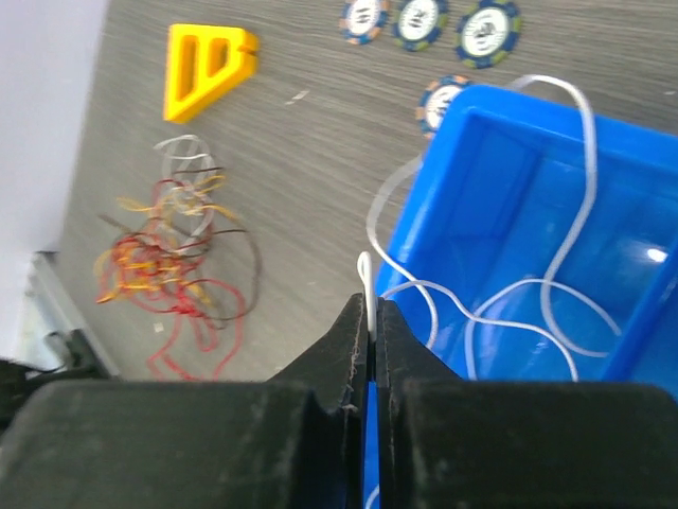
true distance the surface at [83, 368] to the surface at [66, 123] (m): 0.375
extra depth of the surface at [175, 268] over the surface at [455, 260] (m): 0.269
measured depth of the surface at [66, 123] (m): 0.728
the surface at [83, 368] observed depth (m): 0.598
